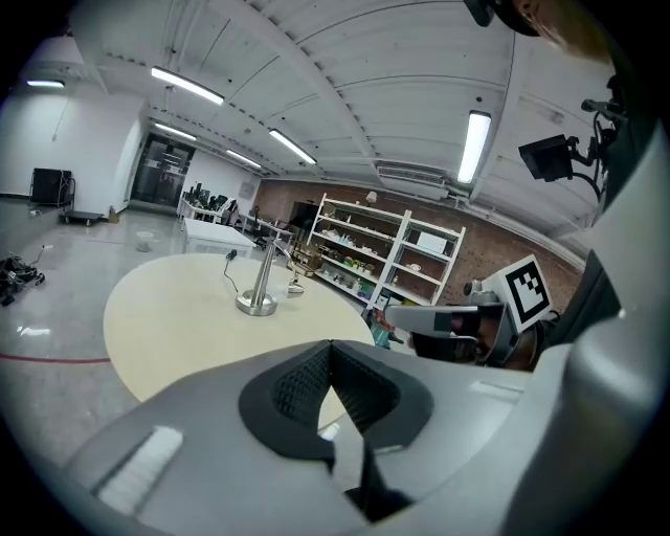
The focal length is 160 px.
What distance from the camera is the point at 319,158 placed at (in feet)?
11.631

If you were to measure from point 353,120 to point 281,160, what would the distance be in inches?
145.21

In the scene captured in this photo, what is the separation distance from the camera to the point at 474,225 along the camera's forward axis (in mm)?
2505

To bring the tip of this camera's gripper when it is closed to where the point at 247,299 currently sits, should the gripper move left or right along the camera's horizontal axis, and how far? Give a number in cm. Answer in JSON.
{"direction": "left", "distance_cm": 29.4}

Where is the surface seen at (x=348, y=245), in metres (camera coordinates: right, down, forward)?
(0.391, -0.419, 3.394)

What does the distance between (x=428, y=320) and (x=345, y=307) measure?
2.316 ft

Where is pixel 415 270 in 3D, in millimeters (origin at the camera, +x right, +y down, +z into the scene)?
(1521, 106, 2622)

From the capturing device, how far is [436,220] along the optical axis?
295.0 cm

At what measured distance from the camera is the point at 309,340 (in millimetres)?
476

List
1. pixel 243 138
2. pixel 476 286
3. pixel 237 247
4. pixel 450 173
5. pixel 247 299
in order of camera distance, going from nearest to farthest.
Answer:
pixel 476 286 → pixel 247 299 → pixel 237 247 → pixel 450 173 → pixel 243 138

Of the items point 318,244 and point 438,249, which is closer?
point 438,249

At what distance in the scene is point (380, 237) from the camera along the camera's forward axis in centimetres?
316.7

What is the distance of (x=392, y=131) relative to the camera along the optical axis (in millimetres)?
1907

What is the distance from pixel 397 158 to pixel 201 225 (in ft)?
10.994

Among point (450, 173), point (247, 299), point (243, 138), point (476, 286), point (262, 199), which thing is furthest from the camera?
point (262, 199)

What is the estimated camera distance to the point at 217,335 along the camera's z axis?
1.119ft

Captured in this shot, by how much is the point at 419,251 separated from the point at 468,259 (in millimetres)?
1042

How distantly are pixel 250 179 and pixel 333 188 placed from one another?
3727mm

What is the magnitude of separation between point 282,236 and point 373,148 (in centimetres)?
392.2

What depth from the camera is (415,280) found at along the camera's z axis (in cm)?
315.6

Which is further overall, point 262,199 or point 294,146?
point 262,199

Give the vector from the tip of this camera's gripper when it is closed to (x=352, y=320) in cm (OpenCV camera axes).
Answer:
(9.5, 20.7, 59.3)

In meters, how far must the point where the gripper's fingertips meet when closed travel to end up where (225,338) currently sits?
0.391

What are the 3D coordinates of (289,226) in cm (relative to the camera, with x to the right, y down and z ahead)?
(-133.7, -125.6, 503.1)

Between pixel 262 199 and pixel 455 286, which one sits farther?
pixel 262 199

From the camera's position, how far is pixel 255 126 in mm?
2686

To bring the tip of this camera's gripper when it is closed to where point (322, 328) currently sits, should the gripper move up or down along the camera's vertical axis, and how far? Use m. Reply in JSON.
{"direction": "down", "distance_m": 0.188}
